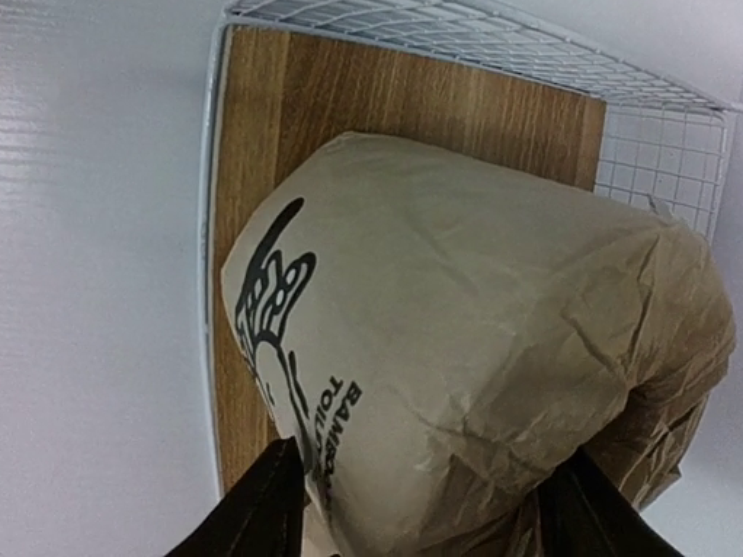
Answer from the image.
The estimated depth of the wooden board at 404,121 from the camera is 0.182 m.
Centering the tool tip on the wooden board at 404,121 calls for a sideways translation of 0.004 m to the left.
In the gripper's frame, the wooden board at 404,121 sits relative to its pointing line, up or down, at 0.036 m up.
